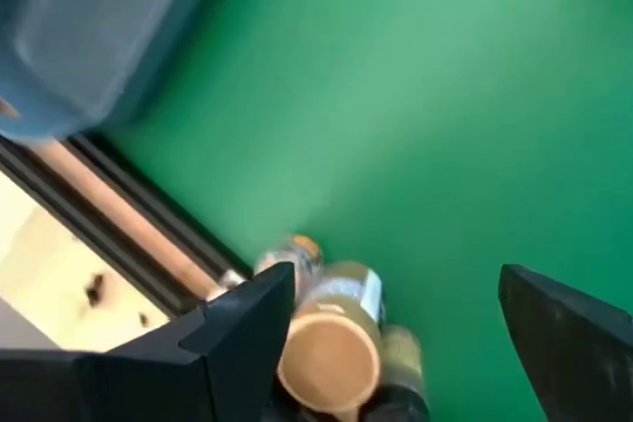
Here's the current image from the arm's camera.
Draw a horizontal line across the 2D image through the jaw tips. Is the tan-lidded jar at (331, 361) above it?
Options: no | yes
no

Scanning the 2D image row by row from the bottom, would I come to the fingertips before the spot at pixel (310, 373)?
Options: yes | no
no

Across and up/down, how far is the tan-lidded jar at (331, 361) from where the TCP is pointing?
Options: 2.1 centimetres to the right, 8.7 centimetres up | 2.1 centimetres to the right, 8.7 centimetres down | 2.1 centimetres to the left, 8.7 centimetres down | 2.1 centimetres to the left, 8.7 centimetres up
2.1 centimetres to the left, 8.7 centimetres down

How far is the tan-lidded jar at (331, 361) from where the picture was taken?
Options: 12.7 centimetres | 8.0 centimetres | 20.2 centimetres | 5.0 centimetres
20.2 centimetres

